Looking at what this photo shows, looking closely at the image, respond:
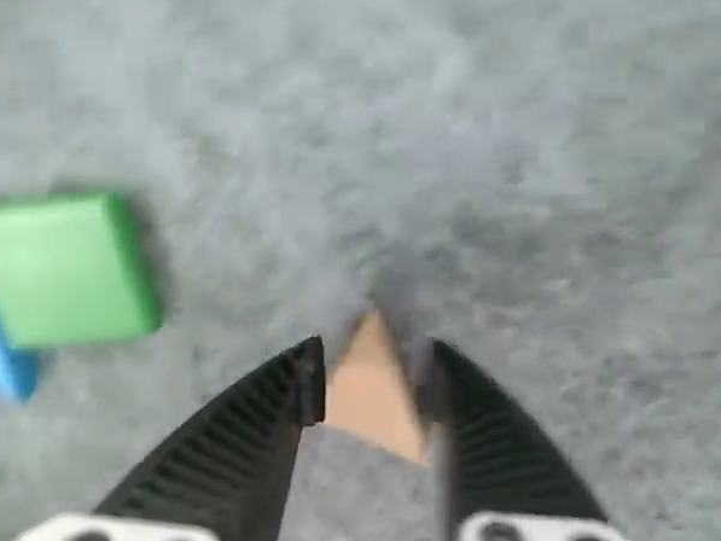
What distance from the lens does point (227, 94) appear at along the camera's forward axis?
10.9 centimetres

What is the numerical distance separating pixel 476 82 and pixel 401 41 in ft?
0.054

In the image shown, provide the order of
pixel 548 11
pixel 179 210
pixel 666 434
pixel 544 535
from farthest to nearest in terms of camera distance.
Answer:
pixel 666 434 > pixel 179 210 > pixel 548 11 > pixel 544 535

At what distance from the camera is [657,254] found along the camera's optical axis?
12.1 centimetres

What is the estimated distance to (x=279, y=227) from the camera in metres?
0.122

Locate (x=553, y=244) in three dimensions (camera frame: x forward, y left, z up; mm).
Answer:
(121, -42, 6)

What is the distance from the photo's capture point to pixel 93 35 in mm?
105

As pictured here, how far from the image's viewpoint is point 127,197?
0.120 m

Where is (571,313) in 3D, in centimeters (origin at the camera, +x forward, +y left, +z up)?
(12.9, -4.9, -1.0)

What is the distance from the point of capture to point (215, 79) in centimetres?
10.8

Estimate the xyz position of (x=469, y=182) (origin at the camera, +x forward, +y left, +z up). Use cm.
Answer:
(11.6, -2.3, 1.8)

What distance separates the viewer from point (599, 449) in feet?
0.489

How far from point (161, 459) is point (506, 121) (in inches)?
3.47

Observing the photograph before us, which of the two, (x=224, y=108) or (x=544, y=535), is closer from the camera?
(x=544, y=535)

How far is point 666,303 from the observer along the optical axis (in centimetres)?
12.7

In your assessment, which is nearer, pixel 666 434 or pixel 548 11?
pixel 548 11

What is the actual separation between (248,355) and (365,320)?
0.105 ft

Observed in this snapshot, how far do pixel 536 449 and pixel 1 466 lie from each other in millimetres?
155

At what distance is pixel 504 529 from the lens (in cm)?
7.6

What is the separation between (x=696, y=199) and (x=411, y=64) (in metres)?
0.065

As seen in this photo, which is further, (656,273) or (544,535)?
(656,273)

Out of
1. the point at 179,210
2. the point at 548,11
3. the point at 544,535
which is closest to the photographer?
the point at 544,535

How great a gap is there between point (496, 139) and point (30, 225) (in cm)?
10.4
